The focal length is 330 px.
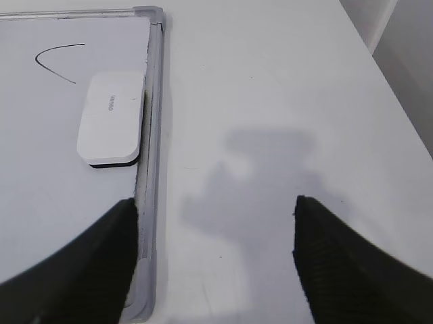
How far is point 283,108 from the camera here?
16.43 inches

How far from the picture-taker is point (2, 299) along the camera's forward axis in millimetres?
64

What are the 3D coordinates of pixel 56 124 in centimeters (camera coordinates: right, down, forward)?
(-18.7, -2.9, 38.9)

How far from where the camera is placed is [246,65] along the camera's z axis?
467 mm

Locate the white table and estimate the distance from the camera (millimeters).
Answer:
[285,101], 425 millimeters

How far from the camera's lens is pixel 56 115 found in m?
0.40

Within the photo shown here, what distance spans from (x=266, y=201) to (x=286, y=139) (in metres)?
0.09

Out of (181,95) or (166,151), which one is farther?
(181,95)

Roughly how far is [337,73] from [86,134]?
332 mm

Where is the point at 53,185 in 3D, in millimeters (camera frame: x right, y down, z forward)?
(-168, 36, 342)

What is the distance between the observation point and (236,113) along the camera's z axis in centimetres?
41.2

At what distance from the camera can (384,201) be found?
34.2 cm

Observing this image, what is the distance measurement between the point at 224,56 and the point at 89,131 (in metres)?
0.23

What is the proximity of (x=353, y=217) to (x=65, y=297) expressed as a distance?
0.32 m

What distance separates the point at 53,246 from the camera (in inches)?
11.98

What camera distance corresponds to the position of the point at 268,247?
311 mm

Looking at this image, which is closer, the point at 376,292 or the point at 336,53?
the point at 376,292
